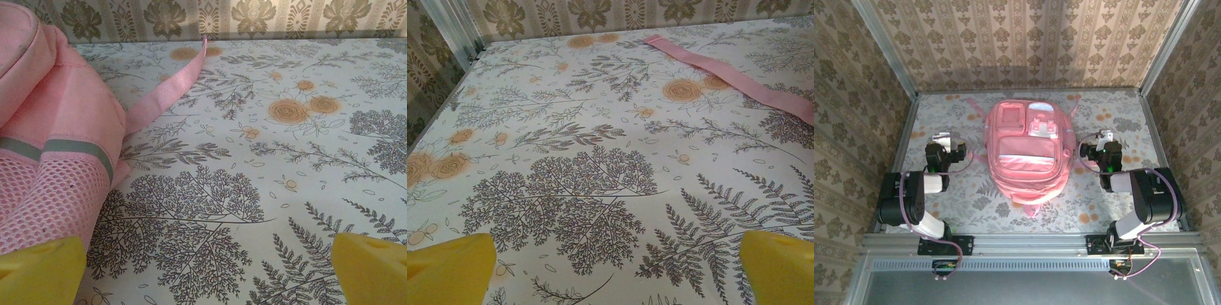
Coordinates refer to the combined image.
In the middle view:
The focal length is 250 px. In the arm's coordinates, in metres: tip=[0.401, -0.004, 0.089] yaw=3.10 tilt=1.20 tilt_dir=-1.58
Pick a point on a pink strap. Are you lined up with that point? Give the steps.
Pink strap: at (738, 79)
Going straight down, the gripper lands at: (628, 292)
Offset right in the image ≈ 0.128 m
Offset up in the image ≈ 0.201 m
Image right, in the arm's axes = (cos(yaw), sin(yaw)) = (cos(3.10), sin(3.10)) = (-0.999, 0.042)
Image up, in the arm's axes = (-sin(yaw), cos(yaw)) = (-0.042, -0.999)
Move = offset right × image right + offset up × image up = 0.128 × (-0.999, 0.042) + 0.201 × (-0.042, -0.999) = (-0.136, -0.195) m
New position = tip + move = (0.401, -0.004) + (-0.136, -0.195) = (0.265, -0.199) m
Distance to move = √((-0.136)² + (-0.195)²) = 0.238 m
Lined up (within 0.02 m)? 0.238 ≥ 0.02, so no
